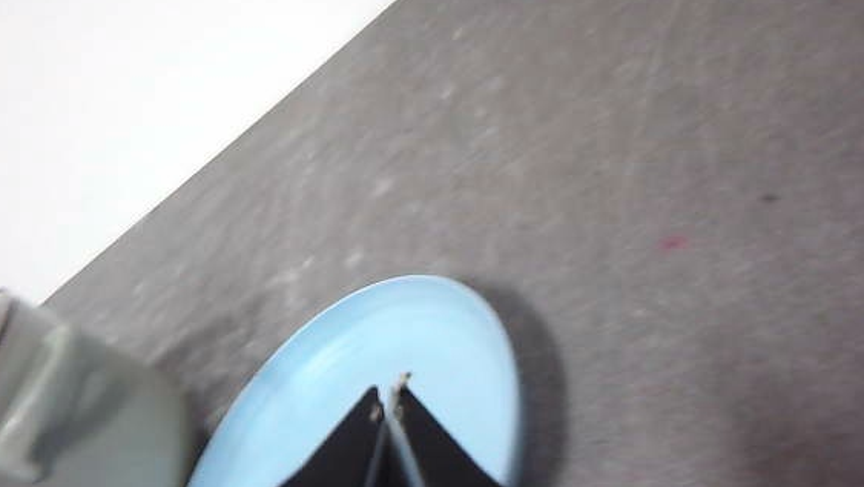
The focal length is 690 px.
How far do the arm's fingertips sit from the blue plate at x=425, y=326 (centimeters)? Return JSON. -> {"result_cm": 20.3}
